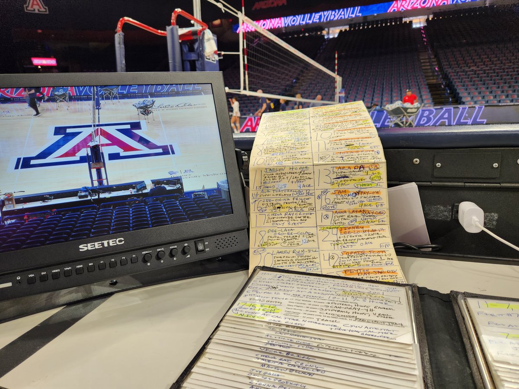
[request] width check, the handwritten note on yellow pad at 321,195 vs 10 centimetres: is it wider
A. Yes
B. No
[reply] A
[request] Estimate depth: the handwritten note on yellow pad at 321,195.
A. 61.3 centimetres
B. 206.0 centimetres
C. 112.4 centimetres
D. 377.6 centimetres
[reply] A
